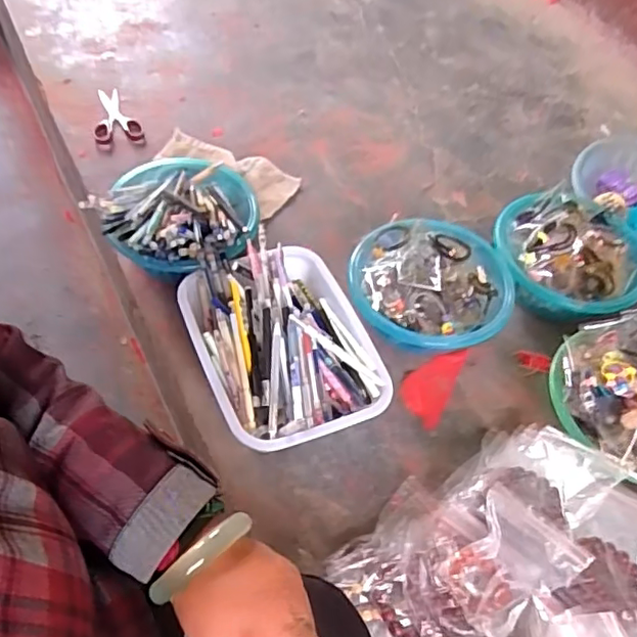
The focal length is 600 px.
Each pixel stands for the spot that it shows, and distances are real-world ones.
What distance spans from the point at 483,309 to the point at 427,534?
1.055ft

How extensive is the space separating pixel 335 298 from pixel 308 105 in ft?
1.648

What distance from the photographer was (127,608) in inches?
15.57

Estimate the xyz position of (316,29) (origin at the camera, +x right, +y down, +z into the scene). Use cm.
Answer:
(-1.3, -57.6, 133.6)

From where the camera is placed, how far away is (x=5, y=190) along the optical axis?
1231mm

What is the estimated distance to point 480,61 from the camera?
1332 millimetres

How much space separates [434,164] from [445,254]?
292mm

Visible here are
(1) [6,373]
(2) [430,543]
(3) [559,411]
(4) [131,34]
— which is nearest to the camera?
(1) [6,373]

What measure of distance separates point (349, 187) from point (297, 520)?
606 millimetres

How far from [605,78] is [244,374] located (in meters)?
1.092

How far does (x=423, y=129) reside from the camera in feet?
3.882

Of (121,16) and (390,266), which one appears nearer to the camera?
(390,266)

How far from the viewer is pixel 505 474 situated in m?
0.696

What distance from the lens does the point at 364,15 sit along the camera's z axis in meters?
1.387

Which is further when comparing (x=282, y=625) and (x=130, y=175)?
(x=130, y=175)

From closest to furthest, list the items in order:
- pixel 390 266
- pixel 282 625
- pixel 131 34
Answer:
pixel 282 625
pixel 390 266
pixel 131 34

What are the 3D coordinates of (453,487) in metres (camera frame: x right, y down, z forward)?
(0.161, 0.207, 0.717)

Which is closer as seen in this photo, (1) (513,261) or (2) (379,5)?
(1) (513,261)

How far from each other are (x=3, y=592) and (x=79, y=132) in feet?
3.389

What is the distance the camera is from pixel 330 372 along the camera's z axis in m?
0.748

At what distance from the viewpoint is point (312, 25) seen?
1.347m

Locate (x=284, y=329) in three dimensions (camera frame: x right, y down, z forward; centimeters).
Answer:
(-4.3, 1.8, 73.2)

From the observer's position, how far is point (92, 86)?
120.4cm
